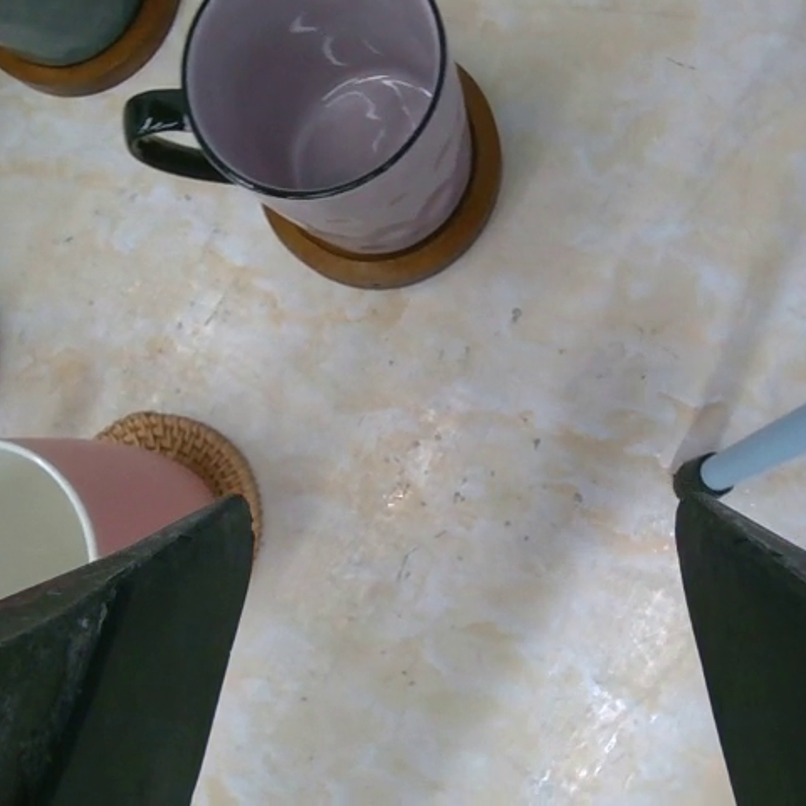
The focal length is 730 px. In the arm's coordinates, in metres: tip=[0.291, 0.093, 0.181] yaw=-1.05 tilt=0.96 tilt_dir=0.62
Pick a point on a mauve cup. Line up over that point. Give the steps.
Mauve cup: at (321, 109)
Where the gripper would land: (519, 486)
Error right in the image: about -0.085 m
Error up in the image: about 0.162 m
Image right, in the arm's axes = (cos(yaw), sin(yaw)) = (cos(-1.05), sin(-1.05)) = (0.498, -0.867)
Image up, in the arm's axes = (-sin(yaw), cos(yaw)) = (0.867, 0.498)
Move = error right * image right + error up * image up = -0.085 * (0.498, -0.867) + 0.162 * (0.867, 0.498) = (0.098, 0.154) m
New position = tip + move = (0.291, 0.093) + (0.098, 0.154) = (0.389, 0.247) m
Length of the move = sqrt(0.098^2 + 0.154^2) = 0.183 m
Already lined up (within 0.02 m)? 0.183 >= 0.02, so no
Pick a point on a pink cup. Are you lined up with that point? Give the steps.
Pink cup: at (4, 512)
Where the gripper would land: (519, 486)
Error right in the image: about -0.183 m
Error up in the image: about -0.010 m
Image right, in the arm's axes = (cos(yaw), sin(yaw)) = (cos(-1.05), sin(-1.05)) = (0.498, -0.867)
Image up, in the arm's axes = (-sin(yaw), cos(yaw)) = (0.867, 0.498)
Move = error right * image right + error up * image up = -0.183 * (0.498, -0.867) + (-0.010) * (0.867, 0.498) = (-0.100, 0.154) m
New position = tip + move = (0.291, 0.093) + (-0.100, 0.154) = (0.191, 0.247) m
Length of the move = sqrt((-0.100)^2 + 0.154^2) = 0.184 m
Lined up (within 0.02 m)? 0.184 >= 0.02, so no
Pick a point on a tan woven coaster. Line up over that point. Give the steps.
Tan woven coaster: at (177, 437)
Where the gripper would land: (519, 486)
Error right in the image: about -0.156 m
Error up in the image: about 0.021 m
Image right, in the arm's axes = (cos(yaw), sin(yaw)) = (cos(-1.05), sin(-1.05)) = (0.498, -0.867)
Image up, in the arm's axes = (-sin(yaw), cos(yaw)) = (0.867, 0.498)
Move = error right * image right + error up * image up = -0.156 * (0.498, -0.867) + 0.021 * (0.867, 0.498) = (-0.059, 0.146) m
New position = tip + move = (0.291, 0.093) + (-0.059, 0.146) = (0.232, 0.239) m
Length of the move = sqrt((-0.059)^2 + 0.146^2) = 0.157 m
Already lined up (within 0.02 m)? 0.157 >= 0.02, so no
